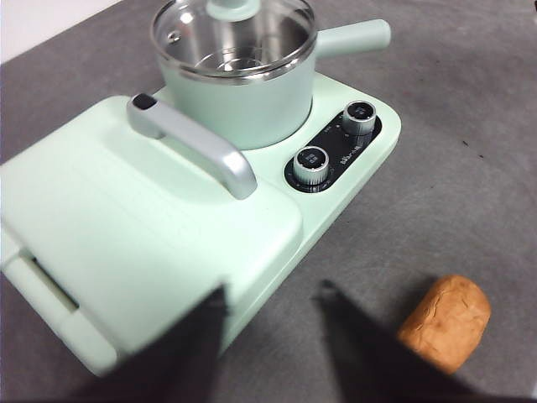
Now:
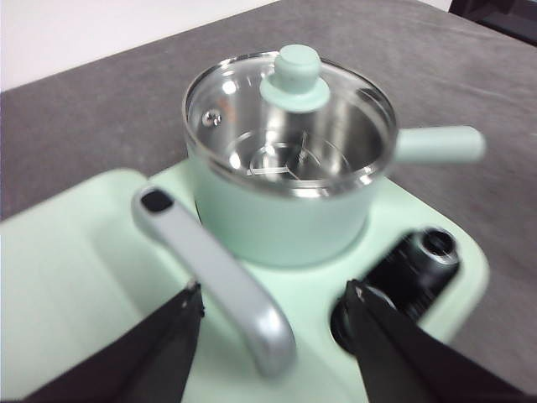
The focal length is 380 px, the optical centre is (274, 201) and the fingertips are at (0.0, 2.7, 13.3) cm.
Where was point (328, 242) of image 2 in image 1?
[280, 120]
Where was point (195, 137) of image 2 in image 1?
[165, 52]
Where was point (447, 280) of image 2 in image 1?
[371, 137]
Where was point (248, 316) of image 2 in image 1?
[218, 156]
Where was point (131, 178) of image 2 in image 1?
[123, 98]
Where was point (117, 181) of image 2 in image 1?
[113, 102]
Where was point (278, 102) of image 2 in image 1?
[221, 16]
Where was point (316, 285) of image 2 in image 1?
[274, 153]
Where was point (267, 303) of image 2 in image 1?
[231, 147]
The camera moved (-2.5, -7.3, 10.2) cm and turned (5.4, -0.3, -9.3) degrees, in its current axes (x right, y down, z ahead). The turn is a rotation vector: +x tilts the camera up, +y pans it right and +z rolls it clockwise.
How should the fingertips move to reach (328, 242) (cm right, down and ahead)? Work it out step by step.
In image 1: (280, 120)
Lens distortion: small
Without the rotation = (280, 120) rotated by (-5.4, 0.3, 9.3) degrees = (292, 159)
Shift in y = 159 - 242 = -83 px
Pixels from centre = 159 - 201 = -42 px
Depth = (focal length * move down - pixels from centre * move ahead) / shift = (380 * (-7.3) - (-42) * 10.2) / (-83) = (-2774 - (-428.4)) / (-83) = -2345.6 / (-83) = 28.3 cm
Right of the camera = (x - centre x) * depth / focal length = (328 - 274) * 28.3 / 380 = 4.0 cm
Down from the camera = (y - centre y) * depth / focal length = (242 - 201) * 28.3 / 380 = 3.1 cm
Offset = (right, down, depth) - fingertips = (4.0, 3.1, 28.3) - (0.0, 2.7, 13.3) = (4.0, 0.4, 15.0) cm
Would closing now pinch that exact spot? no
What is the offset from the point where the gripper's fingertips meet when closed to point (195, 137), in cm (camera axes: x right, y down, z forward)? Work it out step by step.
In image 1: (165, 52)
Lens distortion: small
Without the rotation = (165, 52) rotated by (-5.4, 0.3, 9.3) degrees = (193, 77)
Shift in y = 77 - 137 = -60 px
Pixels from centre = 77 - 201 = -124 px
Depth = (focal length * move down - pixels from centre * move ahead) / shift = (380 * (-7.3) - (-124) * 10.2) / (-60) = (-2774 - (-1264.8)) / (-60) = -1509.2 / (-60) = 25.2 cm
Right of the camera = (x - centre x) * depth / focal length = (195 - 274) * 25.2 / 380 = -5.2 cm
Down from the camera = (y - centre y) * depth / focal length = (137 - 201) * 25.2 / 380 = -4.2 cm
Offset = (right, down, depth) - fingertips = (-5.2, -4.2, 25.2) - (0.0, 2.7, 13.3) = (-5.2, -6.9, 11.9) cm
Would closing now pinch that exact spot? no
